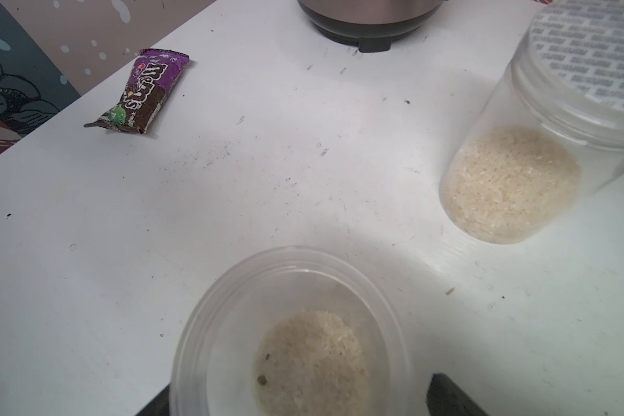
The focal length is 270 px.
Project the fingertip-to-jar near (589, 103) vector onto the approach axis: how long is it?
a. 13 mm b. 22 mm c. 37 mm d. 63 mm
d.

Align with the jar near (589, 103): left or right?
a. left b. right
b.

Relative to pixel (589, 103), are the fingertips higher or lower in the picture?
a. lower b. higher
a.

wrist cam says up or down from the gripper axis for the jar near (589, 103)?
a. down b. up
b.

